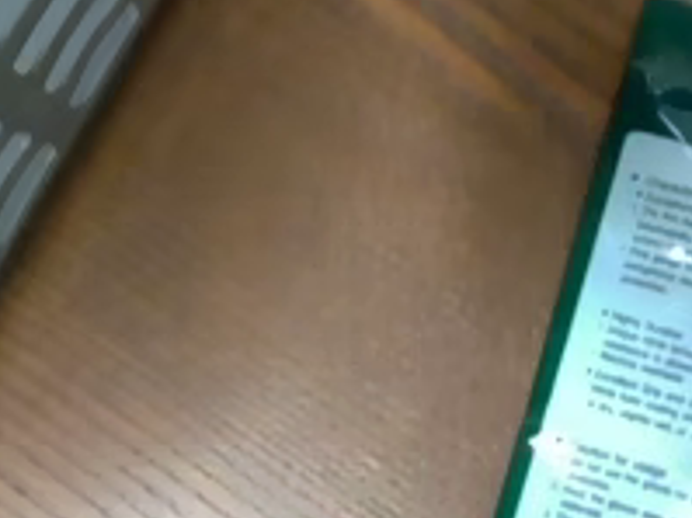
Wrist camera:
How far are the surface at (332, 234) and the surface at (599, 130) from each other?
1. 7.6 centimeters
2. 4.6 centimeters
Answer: 1
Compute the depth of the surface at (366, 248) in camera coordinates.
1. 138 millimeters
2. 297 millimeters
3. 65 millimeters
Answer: 2
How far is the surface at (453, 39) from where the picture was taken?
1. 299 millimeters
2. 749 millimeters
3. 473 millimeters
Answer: 1
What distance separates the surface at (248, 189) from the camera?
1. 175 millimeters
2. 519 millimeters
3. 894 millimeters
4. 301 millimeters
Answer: 4
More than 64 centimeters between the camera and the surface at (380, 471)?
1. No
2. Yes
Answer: 1
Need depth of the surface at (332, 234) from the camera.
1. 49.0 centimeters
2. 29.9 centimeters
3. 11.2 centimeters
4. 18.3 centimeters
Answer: 2
